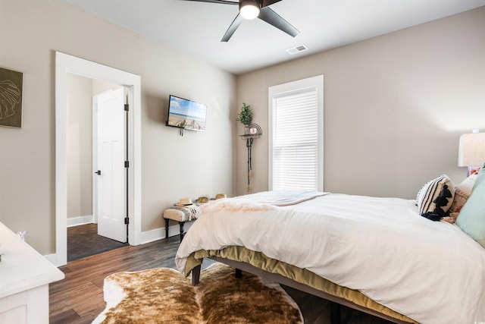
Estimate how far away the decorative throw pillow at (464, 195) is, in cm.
165.9
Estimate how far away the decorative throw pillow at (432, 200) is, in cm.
162.7
